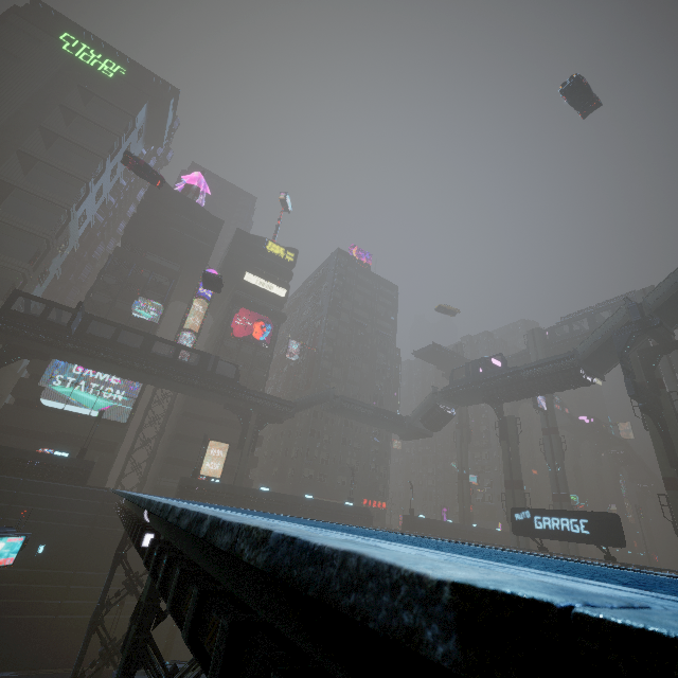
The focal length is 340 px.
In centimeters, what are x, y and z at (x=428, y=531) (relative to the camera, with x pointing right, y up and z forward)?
(1263, -2712, 4781)

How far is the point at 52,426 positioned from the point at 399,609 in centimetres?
4961

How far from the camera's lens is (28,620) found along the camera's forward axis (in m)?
25.0

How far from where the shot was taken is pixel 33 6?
57.9 meters

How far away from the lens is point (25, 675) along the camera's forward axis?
23641 mm

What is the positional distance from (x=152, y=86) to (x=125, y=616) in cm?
8314

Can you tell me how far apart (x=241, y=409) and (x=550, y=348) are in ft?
163

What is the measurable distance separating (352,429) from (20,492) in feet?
136

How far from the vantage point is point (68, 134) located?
5384 centimetres

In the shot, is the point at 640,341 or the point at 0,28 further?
the point at 0,28

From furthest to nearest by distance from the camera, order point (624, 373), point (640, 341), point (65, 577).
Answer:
1. point (640, 341)
2. point (624, 373)
3. point (65, 577)

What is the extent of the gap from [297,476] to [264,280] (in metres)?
32.3

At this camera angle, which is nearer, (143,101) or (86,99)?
(86,99)

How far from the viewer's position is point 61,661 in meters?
25.3

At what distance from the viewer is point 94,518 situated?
28875 millimetres

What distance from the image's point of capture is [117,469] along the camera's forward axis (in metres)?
74.8

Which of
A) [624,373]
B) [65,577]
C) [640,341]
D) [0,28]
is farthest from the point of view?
[0,28]

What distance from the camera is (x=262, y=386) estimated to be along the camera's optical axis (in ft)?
175

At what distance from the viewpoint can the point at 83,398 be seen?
39.6 meters

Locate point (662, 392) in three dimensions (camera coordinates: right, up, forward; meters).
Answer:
(30.91, -5.11, 32.38)

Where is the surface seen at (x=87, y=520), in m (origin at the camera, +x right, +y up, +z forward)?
(-21.20, -15.31, 28.56)

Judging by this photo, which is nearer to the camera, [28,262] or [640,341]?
[640,341]

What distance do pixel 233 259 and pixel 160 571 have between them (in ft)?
183
